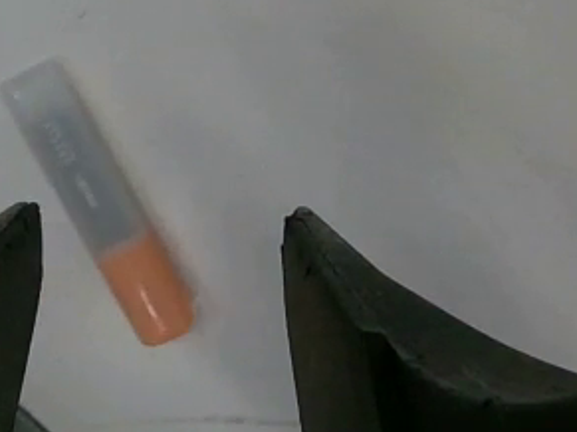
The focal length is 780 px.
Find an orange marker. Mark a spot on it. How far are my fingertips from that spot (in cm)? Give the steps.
Where the fingertips would meet: pixel (159, 221), depth ≈ 14.9 cm
Orange marker: pixel (64, 137), depth ≈ 29.5 cm
Ahead = object depth − fingertip depth = 29.5 − 14.9 = 14.6 cm
Right of the fingertips ≈ -4.2 cm
Down from the fingertips ≈ -1.3 cm
Straight-line distance = √(ahead² + right² + down²) = √(14.6² + (-4.2)² + (-1.3)²) = 15.2 cm
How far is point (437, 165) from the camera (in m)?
0.293
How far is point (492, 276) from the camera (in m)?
0.305
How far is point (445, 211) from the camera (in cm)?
29.8
